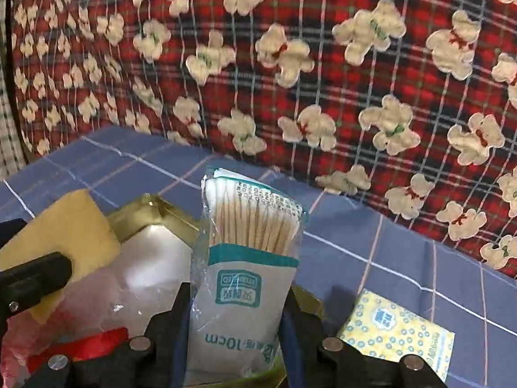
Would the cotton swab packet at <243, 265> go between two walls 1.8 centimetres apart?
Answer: no
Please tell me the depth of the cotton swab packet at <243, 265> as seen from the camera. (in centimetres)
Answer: 10
